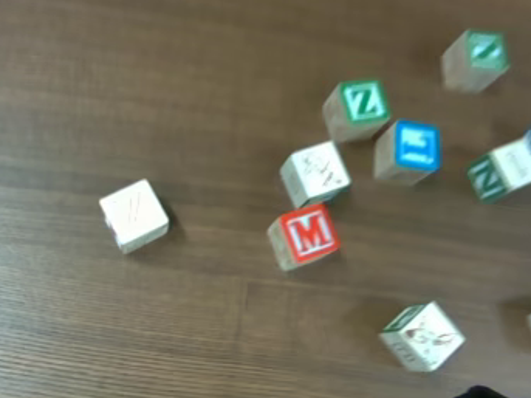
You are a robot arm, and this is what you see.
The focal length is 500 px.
When the pale wooden cube @ column 420, row 336 and the cream cube @ column 313, row 171 are slid together sideways, which edge of the pale wooden cube @ column 420, row 336 makes contact, left or right?
Answer:
left
If the pale wooden cube @ column 420, row 336 were pushed directly away from the centre of the photo, which way would it move in the image, right or left?
Answer:
right
